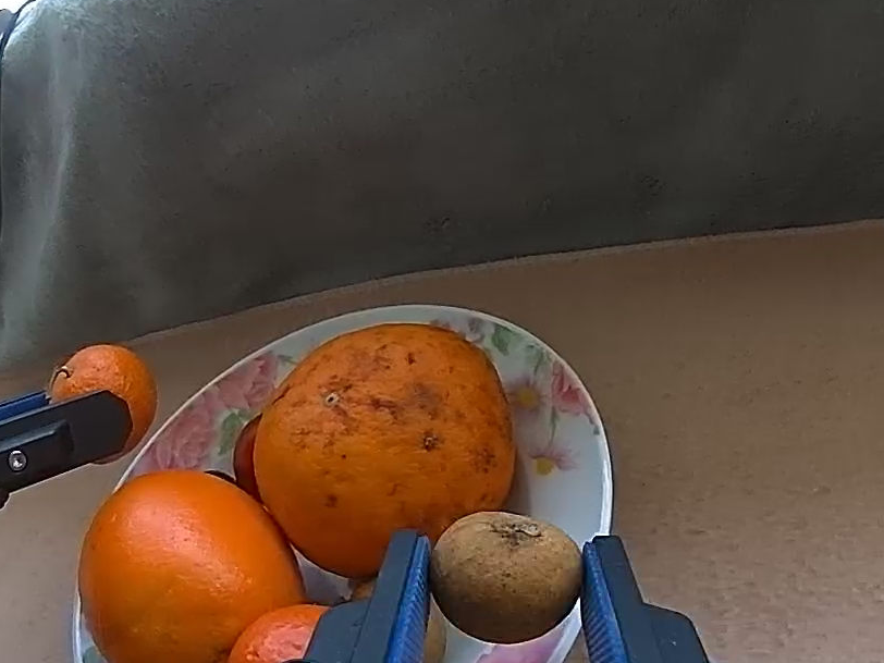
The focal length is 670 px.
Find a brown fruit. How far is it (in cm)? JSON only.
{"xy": [507, 576], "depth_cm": 10.8}
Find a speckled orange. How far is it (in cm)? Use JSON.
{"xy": [385, 443], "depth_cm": 15.9}
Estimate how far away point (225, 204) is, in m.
0.25
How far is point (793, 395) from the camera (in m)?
0.19
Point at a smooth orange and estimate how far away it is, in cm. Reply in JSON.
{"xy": [184, 568], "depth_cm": 14.1}
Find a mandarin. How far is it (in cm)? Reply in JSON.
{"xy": [113, 379], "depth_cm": 17.9}
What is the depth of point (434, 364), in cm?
17.2
